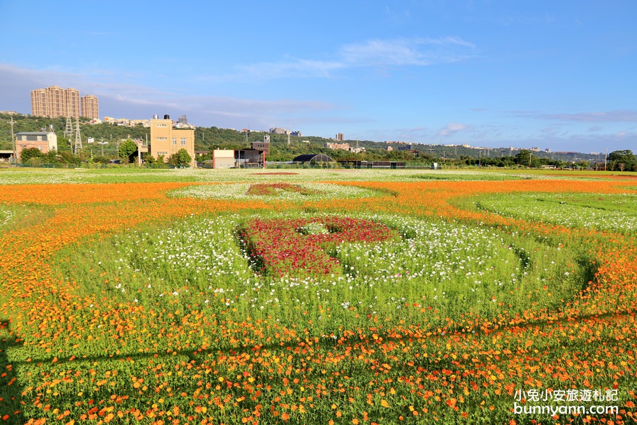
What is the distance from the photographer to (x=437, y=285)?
10.5 m

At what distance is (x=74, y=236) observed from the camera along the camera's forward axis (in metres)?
14.8

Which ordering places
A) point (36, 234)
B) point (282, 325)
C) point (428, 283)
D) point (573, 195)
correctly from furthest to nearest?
point (573, 195), point (36, 234), point (428, 283), point (282, 325)

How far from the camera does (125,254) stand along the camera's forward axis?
12.8m

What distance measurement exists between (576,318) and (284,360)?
688 centimetres

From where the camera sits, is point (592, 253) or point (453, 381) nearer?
point (453, 381)

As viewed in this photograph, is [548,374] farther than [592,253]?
No

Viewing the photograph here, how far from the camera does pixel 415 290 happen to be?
33.4 ft

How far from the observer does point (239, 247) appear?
538 inches

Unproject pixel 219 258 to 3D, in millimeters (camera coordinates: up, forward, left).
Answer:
(-1498, 11922, 3234)

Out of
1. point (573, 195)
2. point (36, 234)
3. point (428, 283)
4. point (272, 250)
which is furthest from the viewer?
point (573, 195)

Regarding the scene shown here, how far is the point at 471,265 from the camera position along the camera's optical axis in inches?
462

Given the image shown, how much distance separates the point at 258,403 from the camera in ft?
18.0

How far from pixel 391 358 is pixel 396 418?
1.61 m

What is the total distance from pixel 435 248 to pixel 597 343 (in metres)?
6.33

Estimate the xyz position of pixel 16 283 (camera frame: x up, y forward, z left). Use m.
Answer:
(-2.02, 10.34, 8.56)

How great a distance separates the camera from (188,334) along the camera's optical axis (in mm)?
7777

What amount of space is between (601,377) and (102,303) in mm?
10638

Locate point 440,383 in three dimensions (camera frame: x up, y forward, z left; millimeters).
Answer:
(-2763, 5887, -1967)

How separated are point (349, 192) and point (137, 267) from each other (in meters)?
21.6

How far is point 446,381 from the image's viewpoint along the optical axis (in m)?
5.92

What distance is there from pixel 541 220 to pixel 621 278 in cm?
908

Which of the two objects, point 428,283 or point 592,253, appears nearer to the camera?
point 428,283
